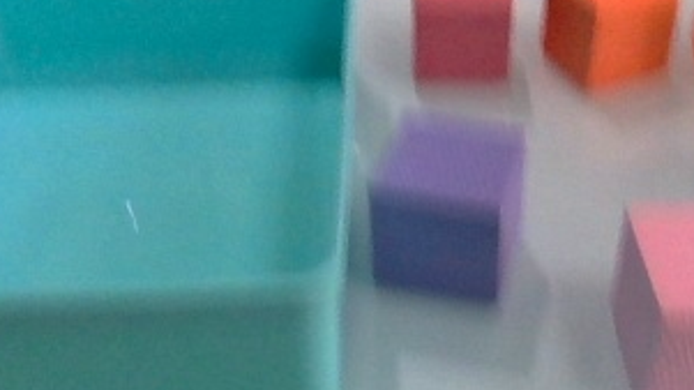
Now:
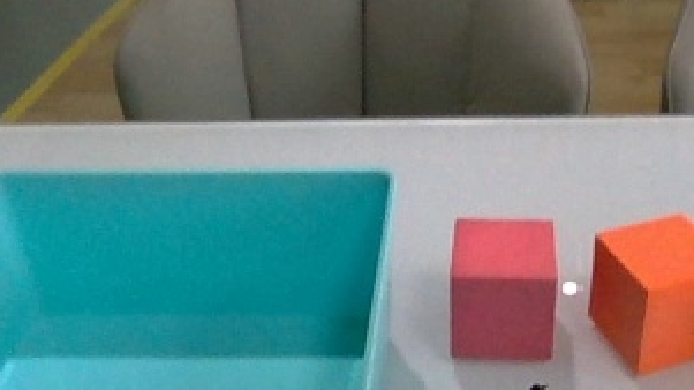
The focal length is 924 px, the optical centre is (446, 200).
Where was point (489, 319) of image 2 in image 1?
[452, 42]
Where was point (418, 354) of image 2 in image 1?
[383, 82]
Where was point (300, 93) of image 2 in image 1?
out of view
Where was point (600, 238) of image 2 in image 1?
out of view
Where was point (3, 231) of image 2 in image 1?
out of view
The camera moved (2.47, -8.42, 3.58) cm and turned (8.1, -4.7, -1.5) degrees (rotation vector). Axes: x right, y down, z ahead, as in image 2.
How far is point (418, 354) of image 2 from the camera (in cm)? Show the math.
Same point in image 1: (383, 82)
Lens distortion: small
Corrected for the turn = (383, 82) rotated by (-8.1, 4.7, 1.5) degrees = (461, 213)
Shift in y = 213 − 354 = -141 px
Pixels from centre = 213 − 200 = 13 px
Depth = (focal length × move down − pixels from centre × move ahead) ÷ shift = (924 × (-8.42) − 13 × 3.58) ÷ (-141) = (-7780.08 − 46.54) ÷ (-141) = -7826.62 ÷ (-141) = 55.5 cm
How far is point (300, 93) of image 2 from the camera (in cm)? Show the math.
Same point in image 1: out of view, so can't triangulate
Estimated depth ≈ 101.4 cm
